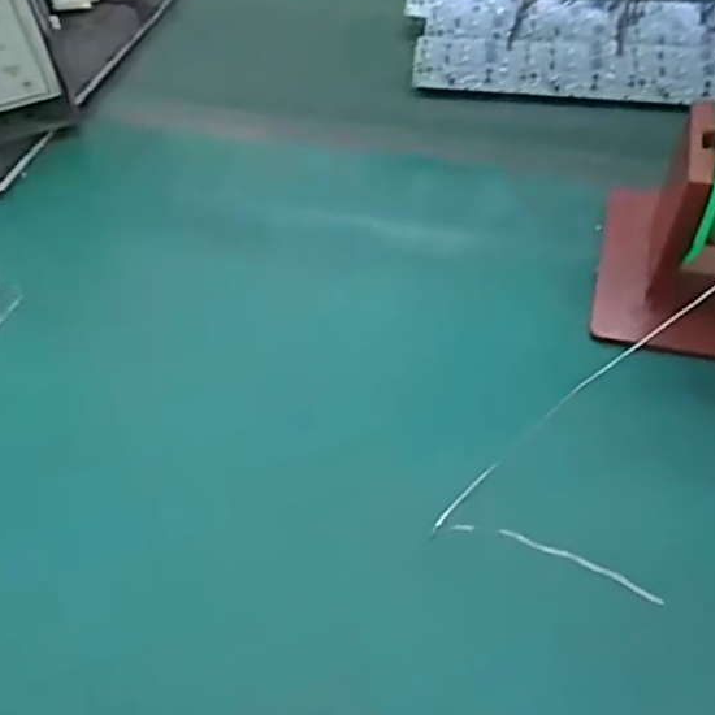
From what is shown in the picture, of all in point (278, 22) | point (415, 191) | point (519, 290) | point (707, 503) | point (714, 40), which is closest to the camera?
point (707, 503)

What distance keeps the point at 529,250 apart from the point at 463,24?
0.692ft

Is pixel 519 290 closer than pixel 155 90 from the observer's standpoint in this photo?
Yes

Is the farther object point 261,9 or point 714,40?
point 261,9

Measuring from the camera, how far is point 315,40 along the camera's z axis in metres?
0.604

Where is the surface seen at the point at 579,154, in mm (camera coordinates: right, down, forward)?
(126, -115, 467)

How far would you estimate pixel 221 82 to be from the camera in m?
0.553

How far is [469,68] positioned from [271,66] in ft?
0.477

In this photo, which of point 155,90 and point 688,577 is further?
point 155,90

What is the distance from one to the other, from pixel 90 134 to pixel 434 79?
0.724 ft

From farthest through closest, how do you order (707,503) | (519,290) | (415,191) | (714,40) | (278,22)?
(278,22)
(714,40)
(415,191)
(519,290)
(707,503)

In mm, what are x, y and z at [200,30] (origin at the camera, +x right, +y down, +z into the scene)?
(-117, -243, 609)

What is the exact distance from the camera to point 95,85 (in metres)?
0.548

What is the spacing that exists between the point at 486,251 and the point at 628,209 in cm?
7.7

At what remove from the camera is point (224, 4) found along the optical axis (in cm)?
63.3

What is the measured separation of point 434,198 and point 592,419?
0.149 meters

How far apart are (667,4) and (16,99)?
0.430 m

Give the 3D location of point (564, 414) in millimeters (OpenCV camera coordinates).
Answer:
(103, 28, 404)

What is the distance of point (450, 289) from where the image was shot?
1.404 ft

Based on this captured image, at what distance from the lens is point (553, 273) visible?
0.414 metres

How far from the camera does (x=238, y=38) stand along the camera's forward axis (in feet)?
1.991

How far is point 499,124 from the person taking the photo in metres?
0.497

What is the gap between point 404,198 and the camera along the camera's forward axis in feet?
1.490
